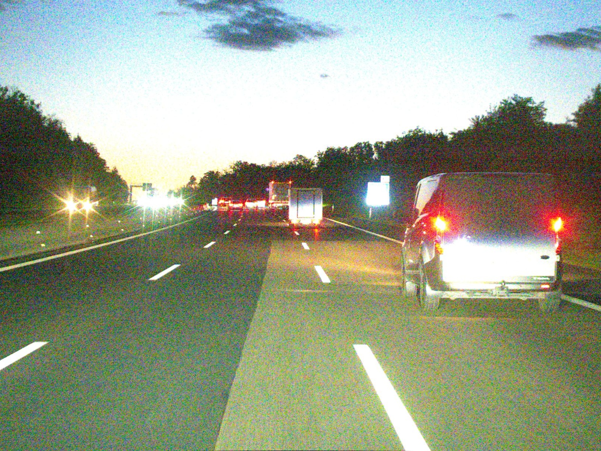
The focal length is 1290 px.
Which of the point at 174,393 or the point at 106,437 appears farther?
the point at 174,393

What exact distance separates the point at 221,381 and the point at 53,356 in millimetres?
2376

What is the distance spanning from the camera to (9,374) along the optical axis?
1150 cm

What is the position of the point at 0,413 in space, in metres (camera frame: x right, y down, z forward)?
(-2.19, 1.36, 9.40)

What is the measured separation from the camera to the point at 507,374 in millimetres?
11827

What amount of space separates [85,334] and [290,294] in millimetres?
7208

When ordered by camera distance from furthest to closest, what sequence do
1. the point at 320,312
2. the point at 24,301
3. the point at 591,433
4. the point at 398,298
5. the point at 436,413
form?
the point at 398,298 > the point at 24,301 > the point at 320,312 > the point at 436,413 > the point at 591,433

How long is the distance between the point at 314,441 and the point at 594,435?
1910mm

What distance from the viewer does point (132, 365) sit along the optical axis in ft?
39.4

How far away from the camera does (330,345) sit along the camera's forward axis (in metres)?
14.2

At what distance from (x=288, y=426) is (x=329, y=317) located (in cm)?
856

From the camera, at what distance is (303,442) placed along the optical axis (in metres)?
8.28

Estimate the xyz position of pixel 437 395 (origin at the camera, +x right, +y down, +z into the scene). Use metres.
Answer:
(1.10, 1.36, 10.41)

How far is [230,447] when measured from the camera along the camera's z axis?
831 cm

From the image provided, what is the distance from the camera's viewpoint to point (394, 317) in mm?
17637

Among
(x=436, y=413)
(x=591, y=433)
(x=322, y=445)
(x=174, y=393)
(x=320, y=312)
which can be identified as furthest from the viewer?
(x=320, y=312)

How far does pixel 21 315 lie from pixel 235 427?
9.38 m

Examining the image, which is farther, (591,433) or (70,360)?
(70,360)

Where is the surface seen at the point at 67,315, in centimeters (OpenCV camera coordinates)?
(-317, 121, 1752)

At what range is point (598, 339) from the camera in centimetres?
1500

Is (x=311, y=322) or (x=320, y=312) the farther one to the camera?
(x=320, y=312)

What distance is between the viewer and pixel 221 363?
12426 millimetres

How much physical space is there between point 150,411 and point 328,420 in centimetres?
136
